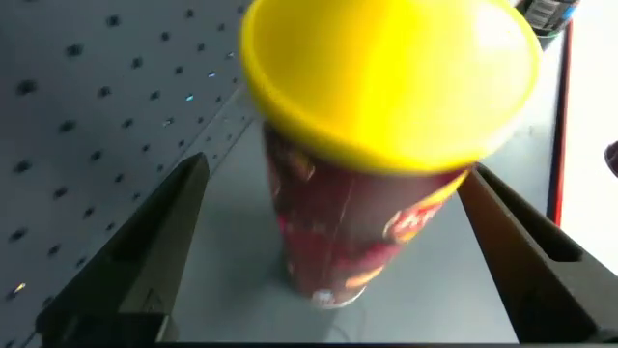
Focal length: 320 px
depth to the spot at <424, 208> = 8.9 centimeters.
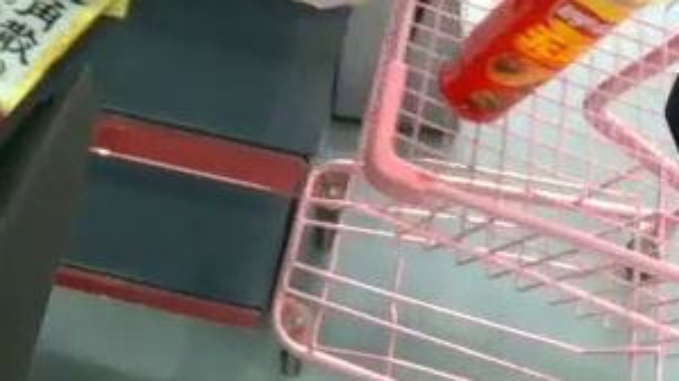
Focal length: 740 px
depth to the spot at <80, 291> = 107.8 centimeters.
